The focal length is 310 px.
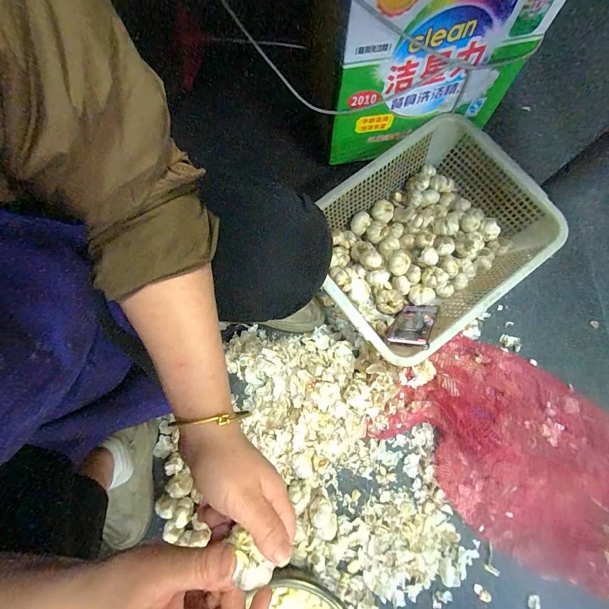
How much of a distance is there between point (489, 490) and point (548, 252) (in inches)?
19.47

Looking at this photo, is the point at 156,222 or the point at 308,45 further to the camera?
the point at 308,45

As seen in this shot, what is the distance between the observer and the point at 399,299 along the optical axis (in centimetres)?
68.1

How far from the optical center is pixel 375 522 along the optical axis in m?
0.63

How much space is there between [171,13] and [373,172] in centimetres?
45.2

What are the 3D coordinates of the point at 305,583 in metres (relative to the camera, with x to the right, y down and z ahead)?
(0.002, 0.487, 0.535)

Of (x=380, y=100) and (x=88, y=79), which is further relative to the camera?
(x=380, y=100)

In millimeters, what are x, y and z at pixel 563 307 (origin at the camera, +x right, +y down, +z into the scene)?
(610, 7, 720)

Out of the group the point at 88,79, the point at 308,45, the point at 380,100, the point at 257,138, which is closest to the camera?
the point at 88,79

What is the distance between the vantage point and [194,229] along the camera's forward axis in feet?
0.82

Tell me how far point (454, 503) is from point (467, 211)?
25.31 inches

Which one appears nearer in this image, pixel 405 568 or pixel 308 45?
pixel 308 45

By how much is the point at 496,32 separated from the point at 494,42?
0.02 metres

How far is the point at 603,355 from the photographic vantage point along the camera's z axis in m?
0.70

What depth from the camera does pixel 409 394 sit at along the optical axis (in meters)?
0.66

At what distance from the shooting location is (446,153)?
0.71 metres

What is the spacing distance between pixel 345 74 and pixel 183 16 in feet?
0.97

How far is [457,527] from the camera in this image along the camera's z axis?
0.63 meters

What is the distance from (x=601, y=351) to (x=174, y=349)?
907 millimetres

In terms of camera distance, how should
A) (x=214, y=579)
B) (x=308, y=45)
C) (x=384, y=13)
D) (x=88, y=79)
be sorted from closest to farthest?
1. (x=88, y=79)
2. (x=214, y=579)
3. (x=384, y=13)
4. (x=308, y=45)

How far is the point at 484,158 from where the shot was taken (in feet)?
2.17

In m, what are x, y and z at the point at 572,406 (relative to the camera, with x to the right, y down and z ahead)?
(0.578, 0.221, 0.660)

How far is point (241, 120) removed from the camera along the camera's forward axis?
2.247 ft
